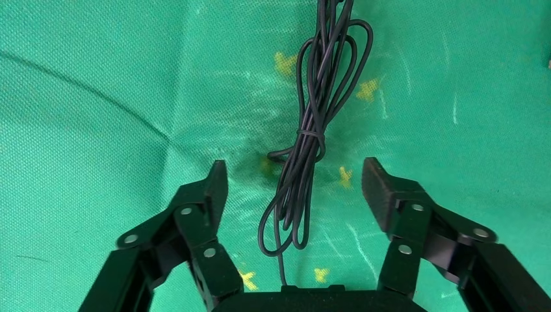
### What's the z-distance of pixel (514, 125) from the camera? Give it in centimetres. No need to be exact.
Roughly 22 cm from the viewpoint.

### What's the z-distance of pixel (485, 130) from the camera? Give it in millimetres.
Pixel (485, 130) sits about 211 mm away.

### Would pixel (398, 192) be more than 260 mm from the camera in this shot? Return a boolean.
false

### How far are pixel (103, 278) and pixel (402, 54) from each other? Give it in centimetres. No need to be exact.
Around 19 cm.

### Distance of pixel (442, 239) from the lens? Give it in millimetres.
Close to 102 mm.

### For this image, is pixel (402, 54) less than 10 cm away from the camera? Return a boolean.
false

